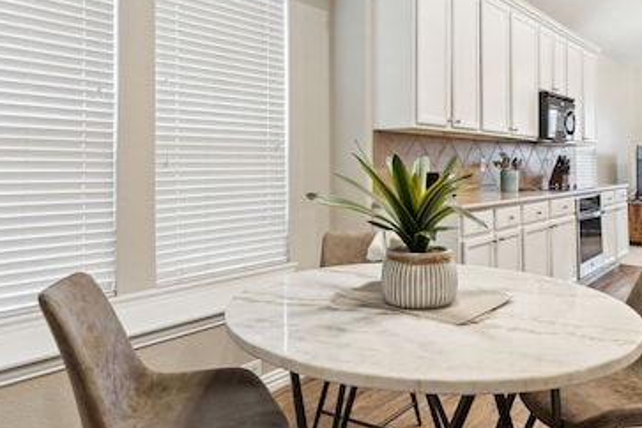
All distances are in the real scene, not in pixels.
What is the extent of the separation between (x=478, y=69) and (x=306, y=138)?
4.84 ft

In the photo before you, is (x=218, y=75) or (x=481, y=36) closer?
(x=218, y=75)

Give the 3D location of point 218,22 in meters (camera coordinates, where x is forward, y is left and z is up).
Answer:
(2.86, 0.55, 1.04)

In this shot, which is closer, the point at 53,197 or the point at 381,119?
the point at 53,197

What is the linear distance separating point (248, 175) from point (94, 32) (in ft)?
3.48

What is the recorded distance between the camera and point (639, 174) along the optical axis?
8.19m

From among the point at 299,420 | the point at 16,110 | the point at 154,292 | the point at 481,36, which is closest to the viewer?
the point at 299,420

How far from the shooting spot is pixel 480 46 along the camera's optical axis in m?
3.79

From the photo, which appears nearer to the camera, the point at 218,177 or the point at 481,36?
the point at 218,177

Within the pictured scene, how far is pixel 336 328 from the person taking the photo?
128 cm

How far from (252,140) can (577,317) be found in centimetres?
213

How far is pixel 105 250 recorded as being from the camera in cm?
248

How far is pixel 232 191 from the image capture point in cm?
298

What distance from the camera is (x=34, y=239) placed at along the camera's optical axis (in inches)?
89.3

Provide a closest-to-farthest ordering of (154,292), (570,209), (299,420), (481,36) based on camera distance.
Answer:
(299,420)
(154,292)
(481,36)
(570,209)

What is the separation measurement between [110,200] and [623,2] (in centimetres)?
572

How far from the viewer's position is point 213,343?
2531 mm

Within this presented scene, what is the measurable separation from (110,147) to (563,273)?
372 centimetres

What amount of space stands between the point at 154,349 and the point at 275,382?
777 mm

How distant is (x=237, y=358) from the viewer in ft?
8.75

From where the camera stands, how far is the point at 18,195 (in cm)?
222

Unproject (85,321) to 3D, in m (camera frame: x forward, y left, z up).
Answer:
(1.46, 0.61, -0.28)

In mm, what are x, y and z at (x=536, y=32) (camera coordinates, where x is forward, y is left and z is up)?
(4558, -1935, 1623)
